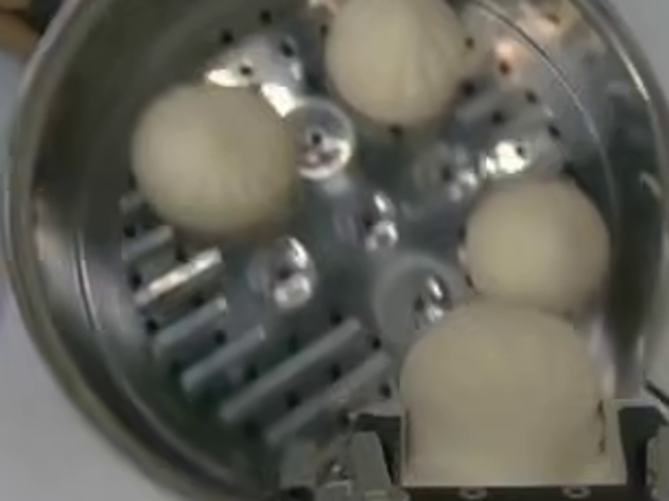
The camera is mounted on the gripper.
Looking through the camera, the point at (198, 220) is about 36.4 centimeters away.
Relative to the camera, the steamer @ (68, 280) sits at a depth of 35.4 centimeters.
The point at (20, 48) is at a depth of 136.1 centimeters.
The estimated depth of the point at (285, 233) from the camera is 38.6 centimeters.
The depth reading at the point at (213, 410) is 37.1 centimeters.
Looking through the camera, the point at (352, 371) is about 37.3 centimeters away.
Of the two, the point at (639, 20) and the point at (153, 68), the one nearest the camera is the point at (153, 68).
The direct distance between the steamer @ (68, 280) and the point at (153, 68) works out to 11.8 centimeters.
